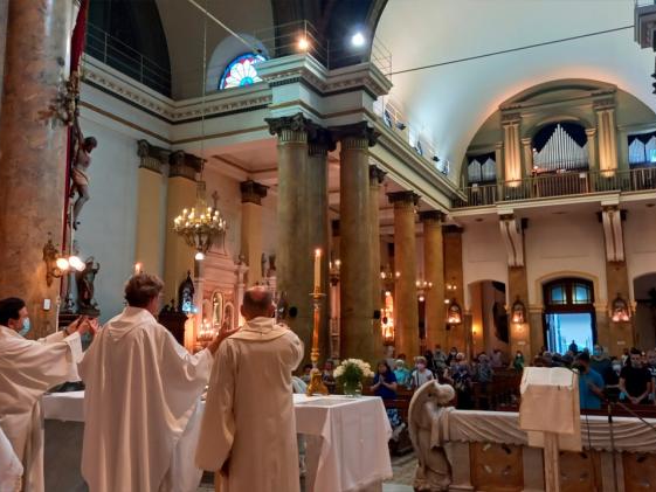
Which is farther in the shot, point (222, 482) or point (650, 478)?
point (650, 478)

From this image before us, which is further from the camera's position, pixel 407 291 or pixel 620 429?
pixel 407 291

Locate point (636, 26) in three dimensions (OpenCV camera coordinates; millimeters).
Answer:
(5739, -4087, 12125)

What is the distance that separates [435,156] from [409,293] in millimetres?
6502

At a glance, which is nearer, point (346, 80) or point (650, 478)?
point (650, 478)

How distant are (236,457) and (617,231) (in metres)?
21.7

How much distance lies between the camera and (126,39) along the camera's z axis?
52.8ft

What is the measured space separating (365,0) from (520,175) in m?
11.8

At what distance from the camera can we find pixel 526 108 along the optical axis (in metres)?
24.3

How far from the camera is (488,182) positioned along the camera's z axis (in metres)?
24.7

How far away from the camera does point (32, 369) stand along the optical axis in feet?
13.7

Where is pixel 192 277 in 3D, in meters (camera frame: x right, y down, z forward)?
(-3.40, 0.79, 16.32)

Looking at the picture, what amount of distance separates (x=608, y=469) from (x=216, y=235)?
8676 mm

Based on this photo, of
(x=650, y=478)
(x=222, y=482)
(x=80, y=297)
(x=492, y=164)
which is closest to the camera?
(x=222, y=482)

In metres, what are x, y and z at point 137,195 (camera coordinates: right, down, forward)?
(-4.54, -1.20, 15.52)

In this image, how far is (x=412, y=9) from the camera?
1671cm

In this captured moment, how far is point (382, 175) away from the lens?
17082 millimetres

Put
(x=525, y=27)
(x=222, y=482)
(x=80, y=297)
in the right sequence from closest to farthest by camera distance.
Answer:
1. (x=222, y=482)
2. (x=80, y=297)
3. (x=525, y=27)

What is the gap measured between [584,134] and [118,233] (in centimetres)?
1721

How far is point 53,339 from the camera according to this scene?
14.9 feet

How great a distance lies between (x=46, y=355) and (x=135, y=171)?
465 inches

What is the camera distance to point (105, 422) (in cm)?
385

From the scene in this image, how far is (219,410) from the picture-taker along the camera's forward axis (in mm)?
3471
